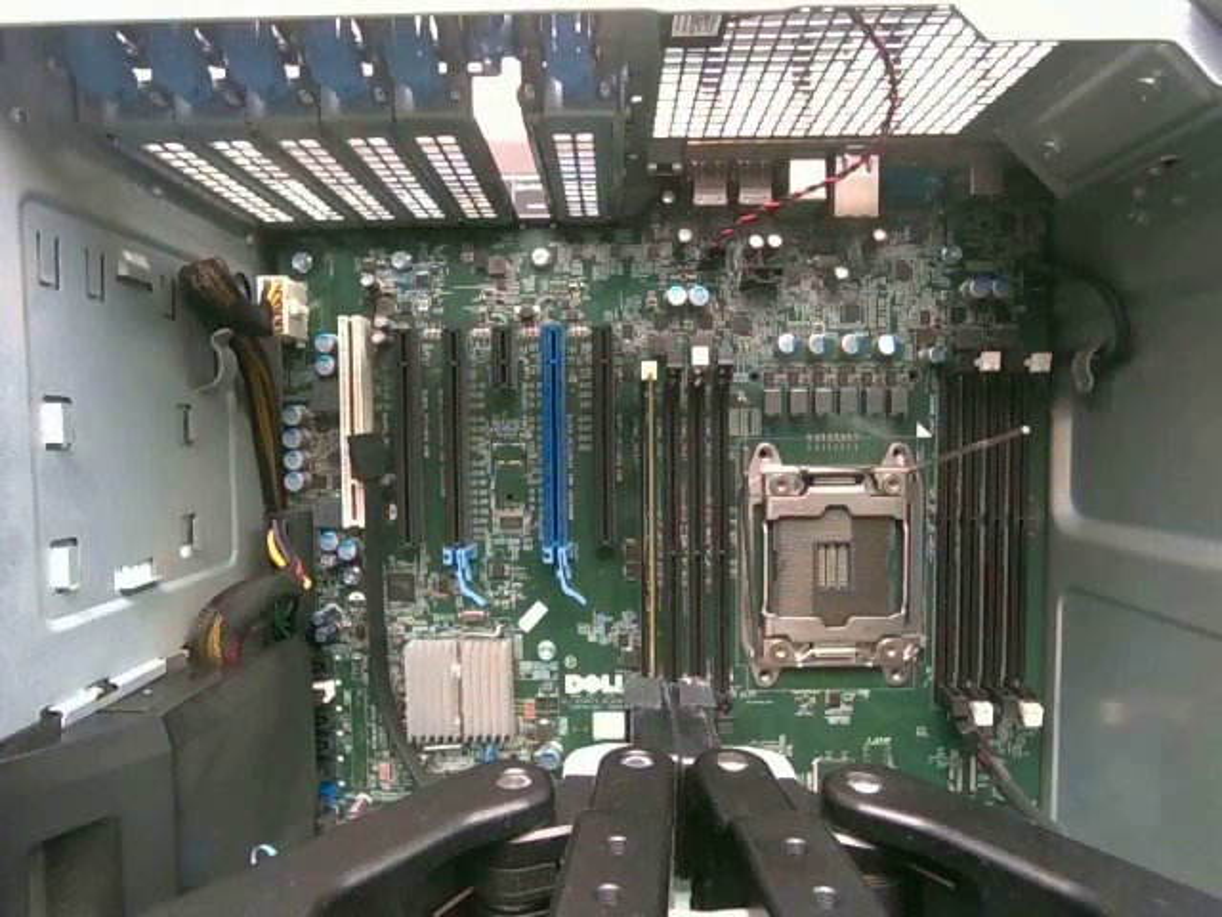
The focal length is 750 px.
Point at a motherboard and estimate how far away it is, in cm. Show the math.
Location: (736, 463)
Opposite edges: (291, 499), (1044, 484)
Size in pixels = sqrt((1044 - 291)^2 + (499 - 484)^2) = 753 px
Actual size: about 32.0 cm
Distance from the camera = focal length * actual size / size in pixels = 750 * 32.0 / 753 = 31.9 cm
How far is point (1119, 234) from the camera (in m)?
0.27
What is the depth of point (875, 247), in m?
0.31
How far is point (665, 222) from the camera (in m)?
0.31
